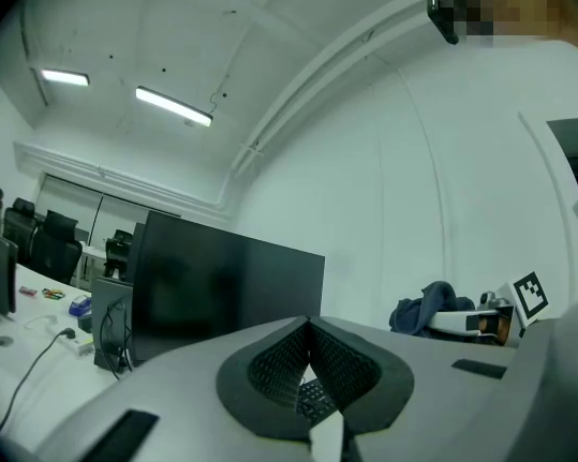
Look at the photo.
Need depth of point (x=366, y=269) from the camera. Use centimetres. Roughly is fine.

75 centimetres

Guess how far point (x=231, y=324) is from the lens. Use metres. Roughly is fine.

0.39 metres

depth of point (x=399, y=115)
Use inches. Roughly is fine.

32 inches

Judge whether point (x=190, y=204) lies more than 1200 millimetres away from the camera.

Yes

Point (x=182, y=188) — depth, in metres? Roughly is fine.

2.85 metres

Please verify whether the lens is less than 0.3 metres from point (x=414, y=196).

No

